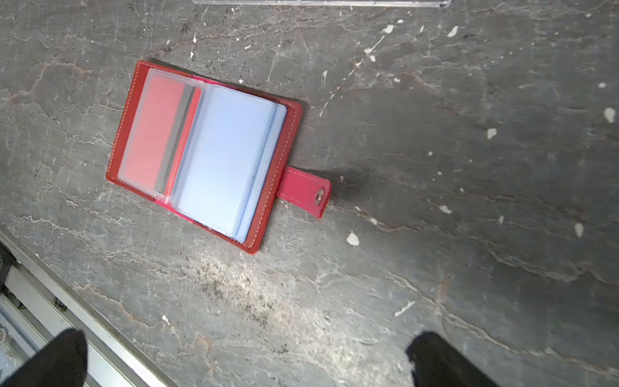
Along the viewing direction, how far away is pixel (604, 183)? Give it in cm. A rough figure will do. About 20 centimetres.
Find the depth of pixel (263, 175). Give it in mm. About 234 millimetres.
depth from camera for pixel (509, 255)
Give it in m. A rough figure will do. About 0.21 metres.
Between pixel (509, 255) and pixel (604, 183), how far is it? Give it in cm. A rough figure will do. About 5 centimetres.
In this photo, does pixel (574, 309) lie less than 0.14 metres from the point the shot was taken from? No.
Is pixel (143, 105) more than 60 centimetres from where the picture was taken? No.
